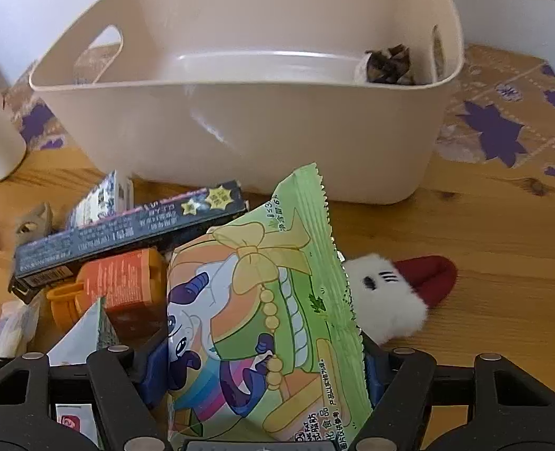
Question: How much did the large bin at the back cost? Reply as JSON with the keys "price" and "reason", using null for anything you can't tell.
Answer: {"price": null, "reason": "The photo doesn't show what the bin cost."}

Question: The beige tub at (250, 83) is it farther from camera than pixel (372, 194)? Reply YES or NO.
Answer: NO.

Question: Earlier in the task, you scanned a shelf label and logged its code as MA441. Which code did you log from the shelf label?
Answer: You logged MA441.

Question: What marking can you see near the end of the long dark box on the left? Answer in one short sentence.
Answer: It has yellow stars printed on it.

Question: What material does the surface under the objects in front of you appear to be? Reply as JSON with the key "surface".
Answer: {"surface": "wood"}

